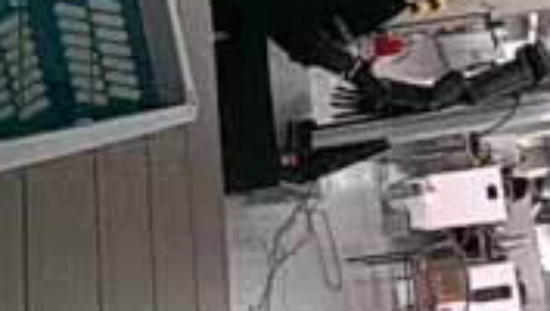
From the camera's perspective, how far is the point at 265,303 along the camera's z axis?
10.043ft

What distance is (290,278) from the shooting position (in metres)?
3.417

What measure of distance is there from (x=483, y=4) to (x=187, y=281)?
164.61 inches

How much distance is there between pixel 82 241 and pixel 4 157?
314 millimetres

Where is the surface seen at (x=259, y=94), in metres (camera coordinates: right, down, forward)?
(-0.042, -0.216, 2.446)

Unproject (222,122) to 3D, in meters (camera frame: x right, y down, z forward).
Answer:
(-0.173, -0.117, 2.477)

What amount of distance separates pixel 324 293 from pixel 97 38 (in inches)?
140.12

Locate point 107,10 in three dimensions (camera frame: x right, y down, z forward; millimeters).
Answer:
(-96, -86, 427)

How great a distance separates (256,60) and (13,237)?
6.560 ft

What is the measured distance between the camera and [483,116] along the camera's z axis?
2254mm

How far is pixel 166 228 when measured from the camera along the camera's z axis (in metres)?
0.700

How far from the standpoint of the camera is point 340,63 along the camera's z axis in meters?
2.314

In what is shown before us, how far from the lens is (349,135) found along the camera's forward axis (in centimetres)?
249.6

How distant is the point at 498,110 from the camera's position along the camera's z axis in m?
2.246

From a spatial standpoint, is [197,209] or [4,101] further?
[197,209]

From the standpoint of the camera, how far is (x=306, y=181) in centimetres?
257.9

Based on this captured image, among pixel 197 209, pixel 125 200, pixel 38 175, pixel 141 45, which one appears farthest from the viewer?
pixel 197 209

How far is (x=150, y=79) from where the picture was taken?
42.6cm

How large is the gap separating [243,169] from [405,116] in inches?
24.32

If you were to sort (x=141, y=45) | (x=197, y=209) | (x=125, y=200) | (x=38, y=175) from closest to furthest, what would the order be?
(x=141, y=45)
(x=38, y=175)
(x=125, y=200)
(x=197, y=209)

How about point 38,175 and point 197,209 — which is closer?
point 38,175

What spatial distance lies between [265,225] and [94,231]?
2641mm
